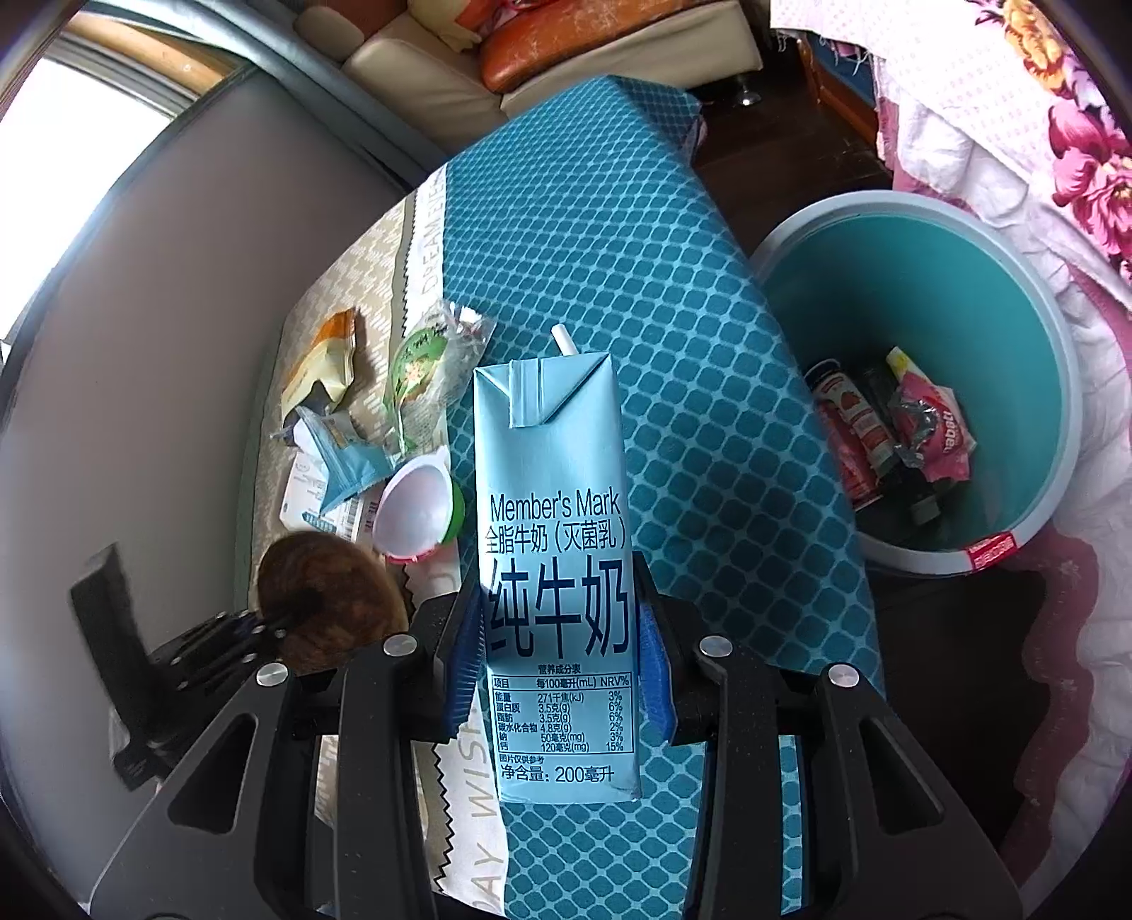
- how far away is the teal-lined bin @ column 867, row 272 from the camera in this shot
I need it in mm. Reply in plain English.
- In this image, the depth of the teal-lined bin @ column 867, row 272 is roughly 240 millimeters.
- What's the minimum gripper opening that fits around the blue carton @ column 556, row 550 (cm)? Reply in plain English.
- In reality, the blue carton @ column 556, row 550 is 3.8 centimeters wide.
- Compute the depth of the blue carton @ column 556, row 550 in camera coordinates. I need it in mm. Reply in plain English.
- In camera coordinates, the blue carton @ column 556, row 550 has a depth of 107 millimeters.
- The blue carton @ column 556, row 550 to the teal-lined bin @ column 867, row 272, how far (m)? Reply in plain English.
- The Euclidean distance from the blue carton @ column 556, row 550 to the teal-lined bin @ column 867, row 272 measures 0.308 meters.
